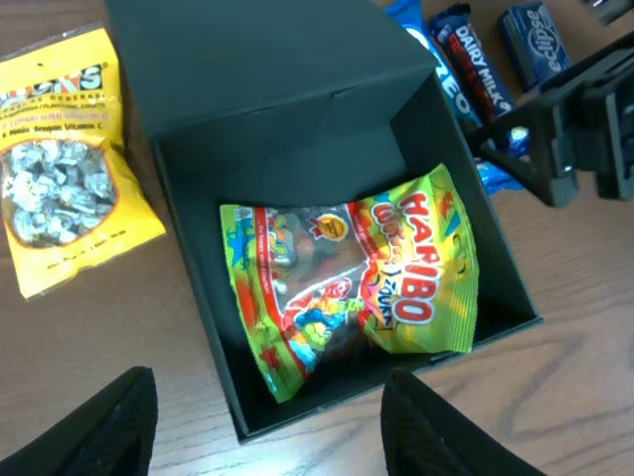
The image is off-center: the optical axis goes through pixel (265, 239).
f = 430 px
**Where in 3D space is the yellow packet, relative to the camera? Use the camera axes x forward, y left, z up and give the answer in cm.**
(28.9, 15.0, 9.9)

